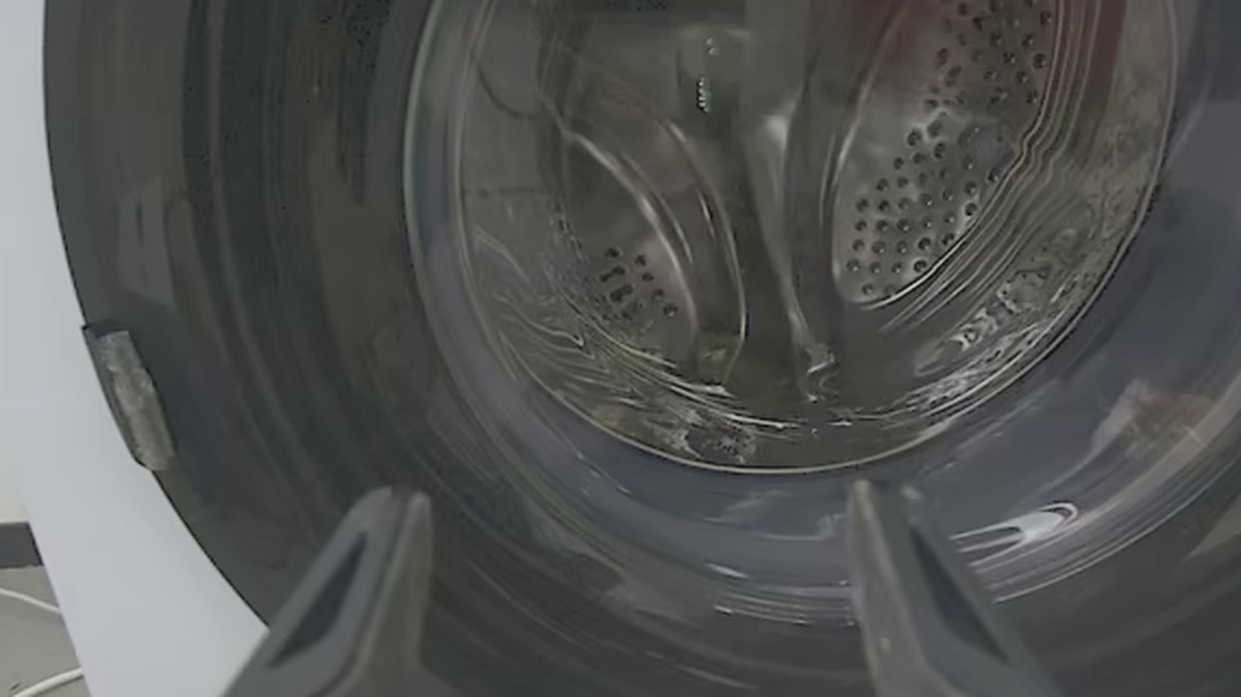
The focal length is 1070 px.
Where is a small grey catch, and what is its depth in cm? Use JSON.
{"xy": [129, 395], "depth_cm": 32.7}
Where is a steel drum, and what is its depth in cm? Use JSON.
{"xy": [885, 133], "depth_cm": 39.4}
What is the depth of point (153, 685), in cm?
42.4
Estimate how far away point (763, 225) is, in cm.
40.7
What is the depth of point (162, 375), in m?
0.329
